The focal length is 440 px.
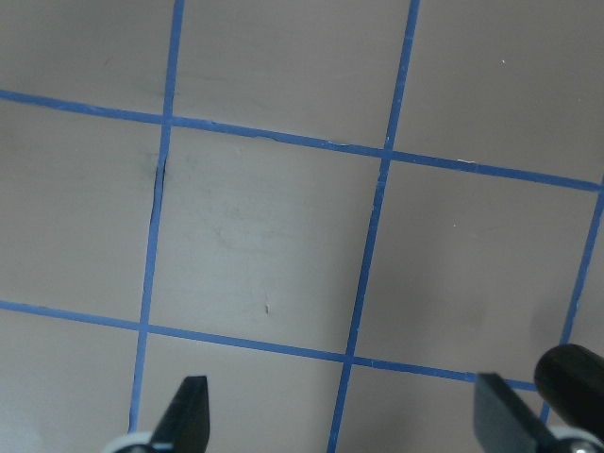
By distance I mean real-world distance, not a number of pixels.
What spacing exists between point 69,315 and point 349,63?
426mm

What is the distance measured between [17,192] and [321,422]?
1.433 ft

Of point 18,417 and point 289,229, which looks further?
point 18,417

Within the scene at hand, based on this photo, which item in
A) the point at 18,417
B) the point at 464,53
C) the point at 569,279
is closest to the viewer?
the point at 464,53

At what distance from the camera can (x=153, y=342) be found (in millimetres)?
509

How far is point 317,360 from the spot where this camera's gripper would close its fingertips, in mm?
362

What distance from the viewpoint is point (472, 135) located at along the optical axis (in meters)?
0.469

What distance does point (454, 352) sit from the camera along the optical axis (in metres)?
0.504

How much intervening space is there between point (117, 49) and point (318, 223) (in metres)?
0.283

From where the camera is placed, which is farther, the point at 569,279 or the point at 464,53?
the point at 569,279

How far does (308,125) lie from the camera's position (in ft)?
1.544

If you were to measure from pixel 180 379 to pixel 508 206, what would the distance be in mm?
424

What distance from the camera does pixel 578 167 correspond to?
0.472 meters

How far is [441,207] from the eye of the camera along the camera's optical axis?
1.577ft

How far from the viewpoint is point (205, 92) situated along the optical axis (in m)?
0.467

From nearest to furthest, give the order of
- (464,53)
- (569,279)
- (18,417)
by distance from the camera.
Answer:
(464,53)
(569,279)
(18,417)

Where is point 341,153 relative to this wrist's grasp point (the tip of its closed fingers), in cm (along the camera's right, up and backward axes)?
(2.6, 13.7, -31.4)

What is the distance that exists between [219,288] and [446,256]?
0.259m

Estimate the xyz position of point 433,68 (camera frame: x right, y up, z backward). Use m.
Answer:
(0.134, 0.166, -0.460)

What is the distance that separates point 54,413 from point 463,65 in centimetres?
61.8

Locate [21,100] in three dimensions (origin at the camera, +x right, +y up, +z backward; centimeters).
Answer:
(-30.9, 13.6, -47.2)

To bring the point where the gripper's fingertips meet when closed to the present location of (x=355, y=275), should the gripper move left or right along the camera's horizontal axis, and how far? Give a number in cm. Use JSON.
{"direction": "right", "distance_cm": 4.4}

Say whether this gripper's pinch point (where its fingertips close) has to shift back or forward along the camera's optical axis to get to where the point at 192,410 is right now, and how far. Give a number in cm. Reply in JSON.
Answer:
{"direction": "back", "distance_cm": 3.5}

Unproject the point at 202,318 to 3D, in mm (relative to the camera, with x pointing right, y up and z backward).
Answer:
(-120, -107, -504)

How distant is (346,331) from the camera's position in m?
0.503

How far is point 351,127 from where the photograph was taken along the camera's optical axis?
1.543 ft
